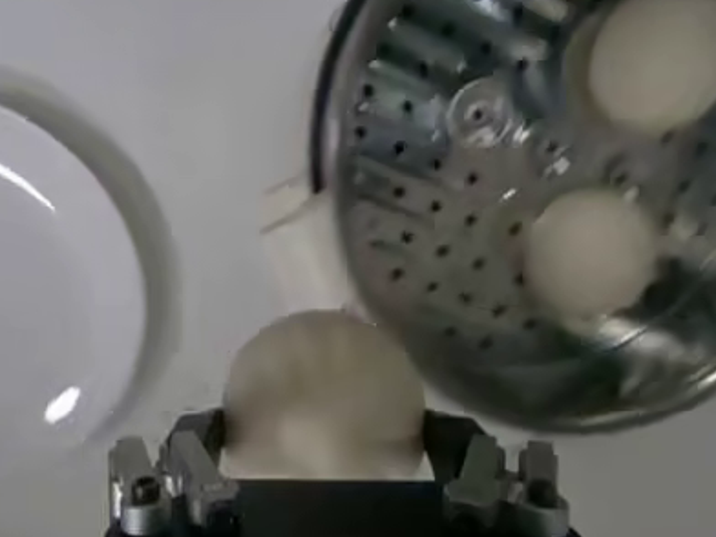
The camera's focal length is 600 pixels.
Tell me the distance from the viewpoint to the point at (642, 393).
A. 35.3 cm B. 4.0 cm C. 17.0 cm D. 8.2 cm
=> A
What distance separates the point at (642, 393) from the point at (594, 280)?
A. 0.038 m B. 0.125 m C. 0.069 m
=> C
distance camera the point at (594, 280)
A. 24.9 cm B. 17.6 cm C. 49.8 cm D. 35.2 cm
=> D
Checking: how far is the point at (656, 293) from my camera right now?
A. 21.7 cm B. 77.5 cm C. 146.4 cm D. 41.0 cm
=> D
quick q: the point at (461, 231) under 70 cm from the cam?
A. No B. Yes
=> B
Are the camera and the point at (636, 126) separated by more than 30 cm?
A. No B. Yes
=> B
